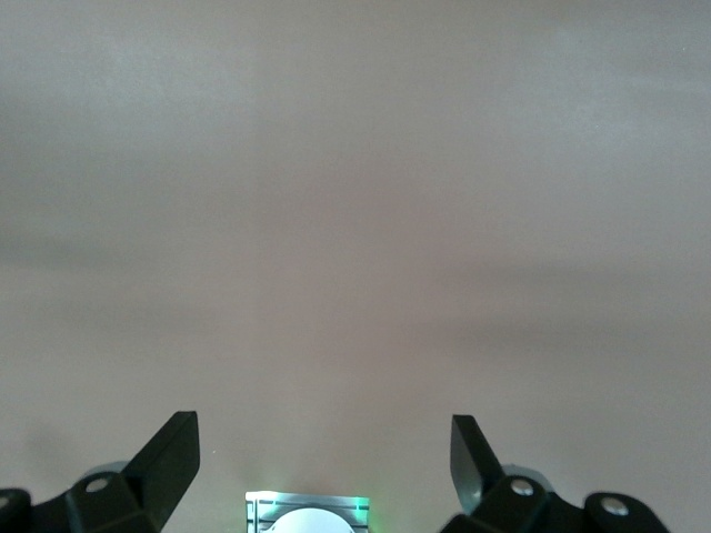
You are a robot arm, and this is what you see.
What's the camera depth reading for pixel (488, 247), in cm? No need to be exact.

It's about 57 centimeters away.

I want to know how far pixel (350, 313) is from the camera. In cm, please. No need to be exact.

60 centimeters.

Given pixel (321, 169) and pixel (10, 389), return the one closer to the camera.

It looks like pixel (321, 169) is nearer.

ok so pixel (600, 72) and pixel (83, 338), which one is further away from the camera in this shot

Probably pixel (83, 338).

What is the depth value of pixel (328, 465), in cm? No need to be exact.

The camera is 66 centimeters from pixel (328, 465).

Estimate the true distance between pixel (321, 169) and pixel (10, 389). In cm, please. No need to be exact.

Approximately 57 centimeters.

